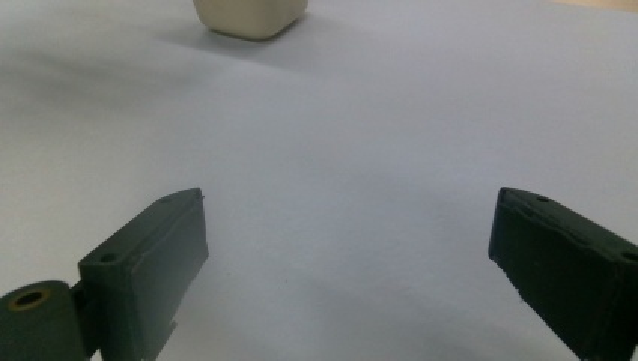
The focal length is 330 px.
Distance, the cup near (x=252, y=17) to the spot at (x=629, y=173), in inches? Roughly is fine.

10 in

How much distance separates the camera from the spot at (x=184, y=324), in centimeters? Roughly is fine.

13 cm

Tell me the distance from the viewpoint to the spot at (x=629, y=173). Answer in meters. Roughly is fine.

0.17 m

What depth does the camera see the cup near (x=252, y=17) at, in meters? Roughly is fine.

0.25 m

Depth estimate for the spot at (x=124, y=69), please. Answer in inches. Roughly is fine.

10 in

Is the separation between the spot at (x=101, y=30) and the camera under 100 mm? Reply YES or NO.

NO

